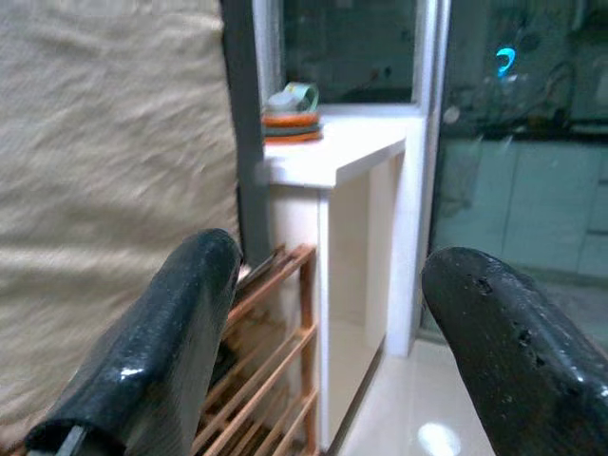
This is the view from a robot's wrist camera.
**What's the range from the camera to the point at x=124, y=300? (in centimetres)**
Looks like 37.0 cm.

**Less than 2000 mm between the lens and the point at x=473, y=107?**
yes

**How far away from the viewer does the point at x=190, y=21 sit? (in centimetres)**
Approximately 40.6 cm.

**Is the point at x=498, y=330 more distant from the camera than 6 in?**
no

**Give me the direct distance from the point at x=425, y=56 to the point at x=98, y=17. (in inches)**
The distance is about 33.8 in.

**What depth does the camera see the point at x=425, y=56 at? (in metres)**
Its depth is about 0.969 m.

